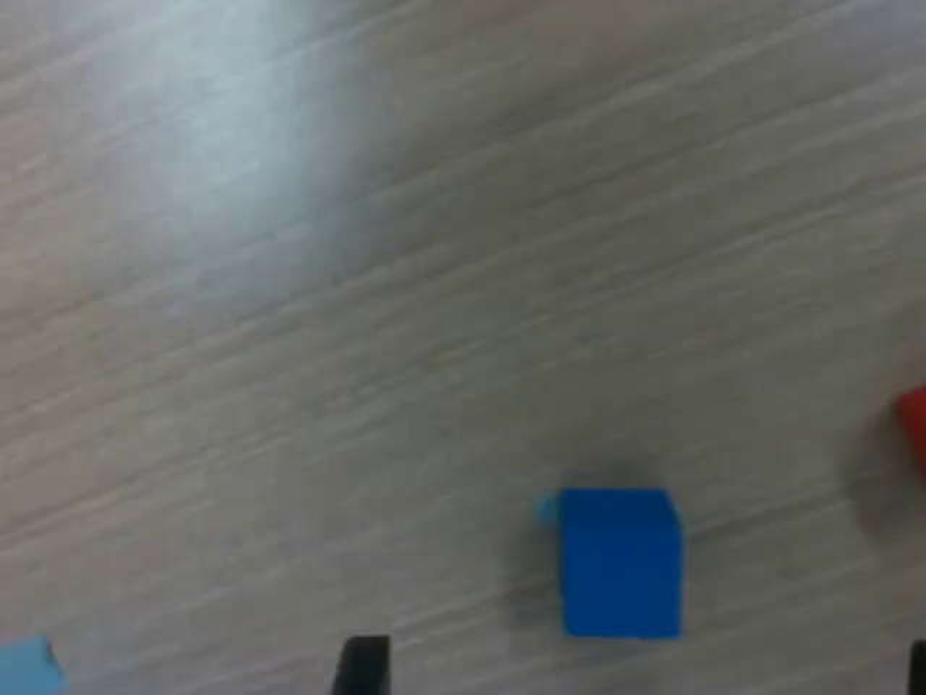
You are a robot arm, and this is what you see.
Give me the width of the blue cube at (622, 535), please. Answer in millimetres. Format: JSON
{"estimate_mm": 26}

At what distance from the camera does the blue cube at (622, 535) appear, in millimetres? Format: JSON
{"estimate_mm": 193}

